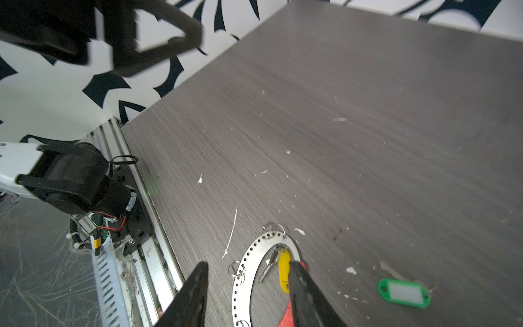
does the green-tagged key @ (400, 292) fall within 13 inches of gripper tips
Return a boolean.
True

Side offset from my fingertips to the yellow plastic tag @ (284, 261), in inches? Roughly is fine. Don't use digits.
Right: two inches.

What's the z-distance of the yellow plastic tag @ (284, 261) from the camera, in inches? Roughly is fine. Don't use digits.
Ten inches.

